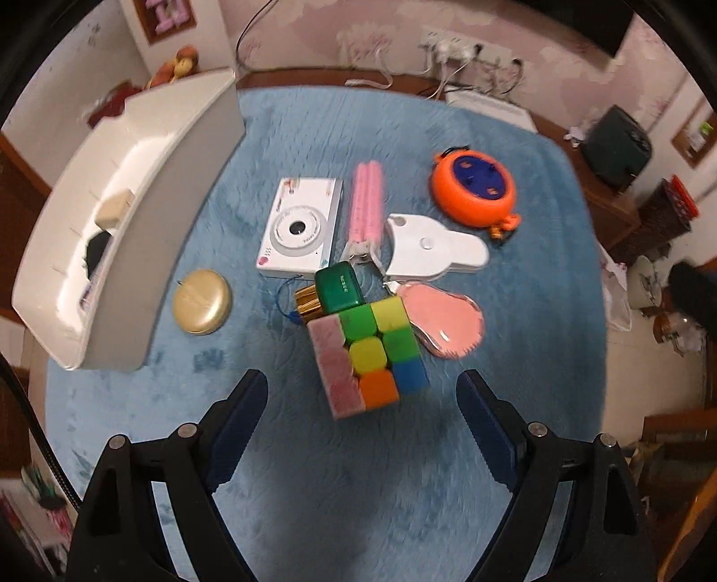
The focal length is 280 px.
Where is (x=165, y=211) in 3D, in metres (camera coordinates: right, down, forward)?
(-0.159, -0.073, 0.176)

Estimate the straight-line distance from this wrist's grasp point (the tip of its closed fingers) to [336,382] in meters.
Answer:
0.02

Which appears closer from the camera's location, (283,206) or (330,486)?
(330,486)

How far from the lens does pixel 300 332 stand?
196 millimetres

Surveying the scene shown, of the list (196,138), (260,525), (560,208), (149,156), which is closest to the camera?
(260,525)

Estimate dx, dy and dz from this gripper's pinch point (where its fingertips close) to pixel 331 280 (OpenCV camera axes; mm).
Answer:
(-18, -47, 42)

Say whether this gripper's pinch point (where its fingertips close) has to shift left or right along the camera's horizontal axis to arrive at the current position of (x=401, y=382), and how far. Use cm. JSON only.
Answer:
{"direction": "right", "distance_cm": 2.2}

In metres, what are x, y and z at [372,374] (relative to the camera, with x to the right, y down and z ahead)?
(0.006, 0.038, 0.138)

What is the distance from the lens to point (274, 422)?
0.18 meters

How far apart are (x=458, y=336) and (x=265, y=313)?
14.3 cm

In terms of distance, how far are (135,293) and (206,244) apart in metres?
0.08

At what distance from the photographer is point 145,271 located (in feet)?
0.56

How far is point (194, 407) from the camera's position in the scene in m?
0.18

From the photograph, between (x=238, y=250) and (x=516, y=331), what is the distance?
24.1 centimetres

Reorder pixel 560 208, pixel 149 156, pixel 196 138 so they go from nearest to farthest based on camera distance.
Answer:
pixel 196 138, pixel 560 208, pixel 149 156

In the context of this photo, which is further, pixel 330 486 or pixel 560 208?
pixel 560 208

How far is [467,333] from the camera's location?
18.2cm

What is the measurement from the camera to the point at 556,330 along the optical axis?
19.7cm

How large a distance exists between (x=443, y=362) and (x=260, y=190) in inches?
8.74

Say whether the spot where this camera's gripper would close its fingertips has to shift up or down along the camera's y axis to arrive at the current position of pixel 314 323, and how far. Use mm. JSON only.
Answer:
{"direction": "up", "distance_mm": 22}

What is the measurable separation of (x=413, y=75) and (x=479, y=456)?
1.14m

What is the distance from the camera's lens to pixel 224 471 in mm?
65

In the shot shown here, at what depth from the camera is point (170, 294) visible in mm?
204

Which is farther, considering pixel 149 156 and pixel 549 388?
pixel 149 156

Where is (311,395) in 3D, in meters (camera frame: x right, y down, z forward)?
(-0.034, 0.068, 0.183)

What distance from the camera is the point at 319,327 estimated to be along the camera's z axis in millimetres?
146

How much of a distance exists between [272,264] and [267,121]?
21.1cm
